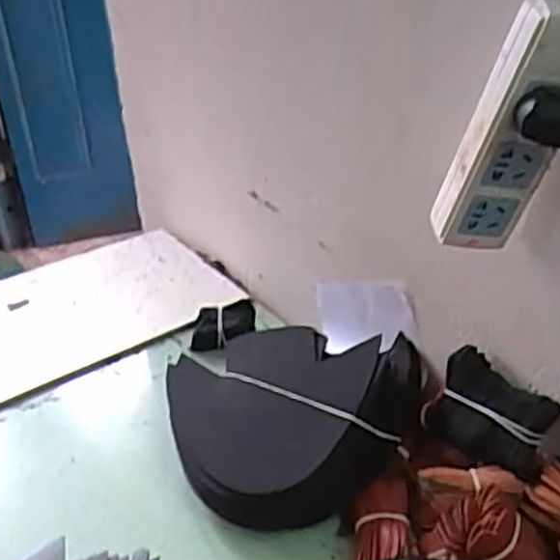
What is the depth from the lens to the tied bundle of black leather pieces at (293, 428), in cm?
67.6
